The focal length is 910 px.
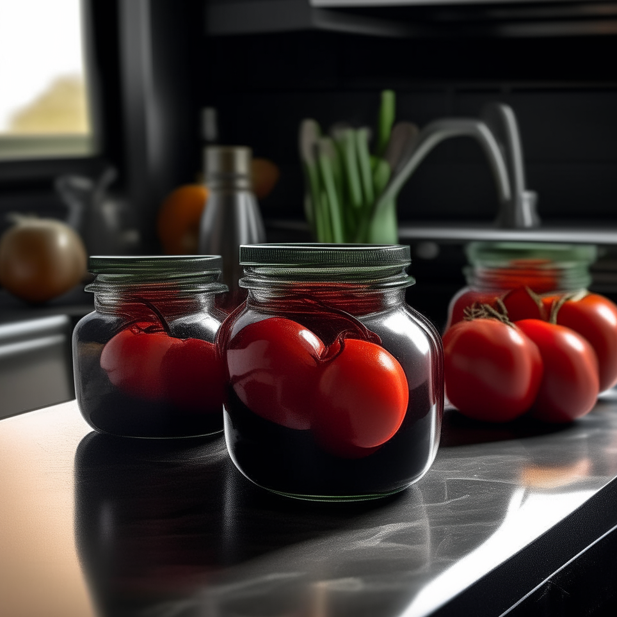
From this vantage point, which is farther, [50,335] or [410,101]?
[410,101]

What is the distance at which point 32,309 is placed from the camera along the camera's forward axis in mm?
1828

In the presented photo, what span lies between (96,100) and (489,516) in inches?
75.8

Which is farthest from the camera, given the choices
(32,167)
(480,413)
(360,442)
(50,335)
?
(32,167)

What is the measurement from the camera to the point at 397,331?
0.61 meters

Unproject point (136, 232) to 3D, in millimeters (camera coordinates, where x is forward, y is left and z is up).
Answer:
(2371, 446, 197)

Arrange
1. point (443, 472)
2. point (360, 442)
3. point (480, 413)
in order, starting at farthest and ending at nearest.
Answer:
point (480, 413) > point (443, 472) > point (360, 442)

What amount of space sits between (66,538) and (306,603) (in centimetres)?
17

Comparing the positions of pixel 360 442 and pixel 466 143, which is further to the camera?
pixel 466 143

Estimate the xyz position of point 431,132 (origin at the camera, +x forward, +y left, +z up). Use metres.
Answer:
(1.74, -0.23, 0.34)

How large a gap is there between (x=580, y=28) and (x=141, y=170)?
3.74ft

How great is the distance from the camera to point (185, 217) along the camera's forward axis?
2.17 meters

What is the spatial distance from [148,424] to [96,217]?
160cm

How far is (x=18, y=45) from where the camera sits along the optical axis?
2.16m

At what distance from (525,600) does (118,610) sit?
10.6 inches

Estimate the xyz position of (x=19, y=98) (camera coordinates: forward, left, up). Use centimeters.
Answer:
(217, 69, 50)

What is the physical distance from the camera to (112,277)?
0.73m

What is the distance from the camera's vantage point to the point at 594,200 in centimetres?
235

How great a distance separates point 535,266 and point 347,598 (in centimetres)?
53

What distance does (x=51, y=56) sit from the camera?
222cm

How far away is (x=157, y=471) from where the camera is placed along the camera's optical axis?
684 mm

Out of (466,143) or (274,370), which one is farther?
(466,143)

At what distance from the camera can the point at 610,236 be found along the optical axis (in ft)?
6.19
